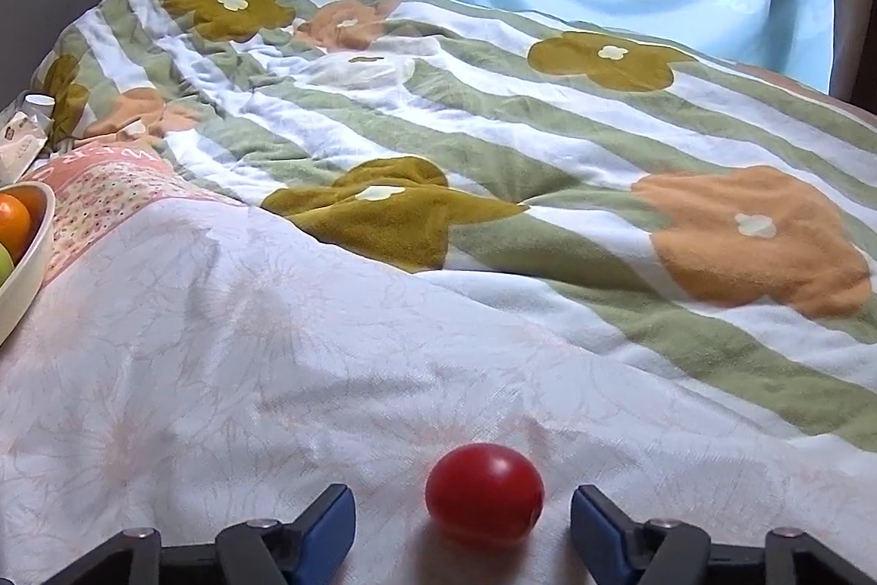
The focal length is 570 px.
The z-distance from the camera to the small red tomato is 15 centimeters.
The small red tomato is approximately 3 centimeters in width.
